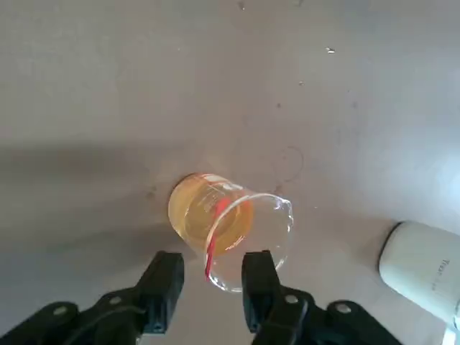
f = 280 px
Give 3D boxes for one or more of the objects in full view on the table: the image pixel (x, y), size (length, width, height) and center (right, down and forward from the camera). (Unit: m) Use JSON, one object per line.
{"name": "clear glass cup", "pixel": [196, 176], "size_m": [0.076, 0.071, 0.096], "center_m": [-0.006, 0.039, 0.242]}

